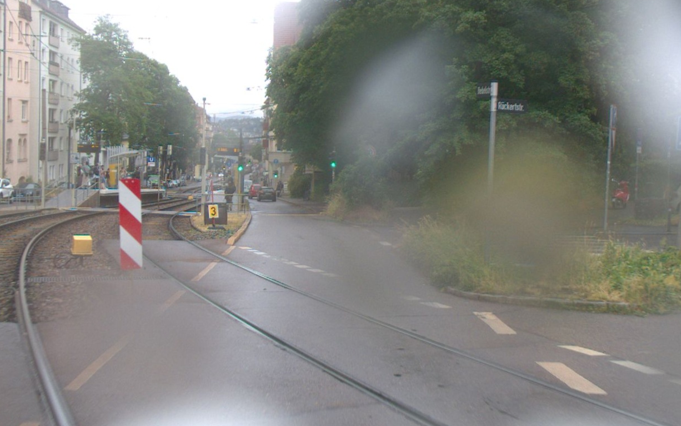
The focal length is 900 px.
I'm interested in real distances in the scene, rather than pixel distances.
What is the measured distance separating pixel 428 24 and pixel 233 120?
808 inches

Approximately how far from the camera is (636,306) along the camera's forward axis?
11506 mm

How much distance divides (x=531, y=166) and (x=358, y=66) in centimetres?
1865

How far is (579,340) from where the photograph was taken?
29.1 ft

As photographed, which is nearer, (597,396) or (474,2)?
(597,396)

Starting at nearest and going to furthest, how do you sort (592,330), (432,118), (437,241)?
(592,330), (437,241), (432,118)

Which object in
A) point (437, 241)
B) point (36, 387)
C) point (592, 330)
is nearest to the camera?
point (36, 387)

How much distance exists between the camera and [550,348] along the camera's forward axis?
8390 millimetres

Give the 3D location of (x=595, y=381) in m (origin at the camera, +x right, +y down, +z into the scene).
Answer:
(1.96, 1.23, 7.02)

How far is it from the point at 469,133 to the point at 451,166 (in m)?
9.10

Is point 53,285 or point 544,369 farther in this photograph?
point 53,285

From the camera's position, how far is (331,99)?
168 feet

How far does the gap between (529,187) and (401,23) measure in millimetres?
7540

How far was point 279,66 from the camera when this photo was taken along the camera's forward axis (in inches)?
2172

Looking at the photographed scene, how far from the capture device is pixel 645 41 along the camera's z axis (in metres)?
39.3

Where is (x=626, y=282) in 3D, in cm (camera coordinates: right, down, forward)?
(381, 88, 1215)

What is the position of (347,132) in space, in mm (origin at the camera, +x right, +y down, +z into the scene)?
(450, -4881, 56887)

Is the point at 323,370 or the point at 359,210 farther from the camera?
the point at 359,210

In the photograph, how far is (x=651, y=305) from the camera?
10.9 metres

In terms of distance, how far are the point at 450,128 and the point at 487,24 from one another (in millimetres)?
3848

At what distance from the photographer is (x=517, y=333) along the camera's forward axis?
9128 millimetres

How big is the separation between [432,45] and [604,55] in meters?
5.85

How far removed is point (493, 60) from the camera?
29.5 metres
